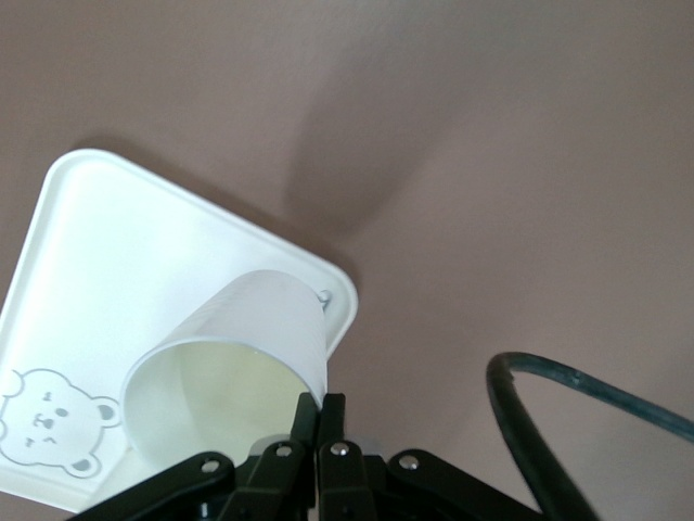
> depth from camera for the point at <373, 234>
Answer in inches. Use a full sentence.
The estimated depth of the point at <373, 234> from the camera is 11.8 in.
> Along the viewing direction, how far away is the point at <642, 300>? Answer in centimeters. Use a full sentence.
From where the picture was taken, the point at <642, 300> is about 32.9 cm away.
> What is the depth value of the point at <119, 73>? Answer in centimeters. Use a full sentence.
The point at <119, 73> appears at a camera distance of 25.4 cm.
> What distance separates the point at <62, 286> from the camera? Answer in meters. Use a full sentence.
The point at <62, 286> has a depth from the camera of 0.296 m.
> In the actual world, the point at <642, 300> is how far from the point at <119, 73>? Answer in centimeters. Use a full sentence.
The segment joining the point at <642, 300> and the point at <119, 73> has a length of 40.7 cm.
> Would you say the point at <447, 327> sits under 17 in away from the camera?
Yes.
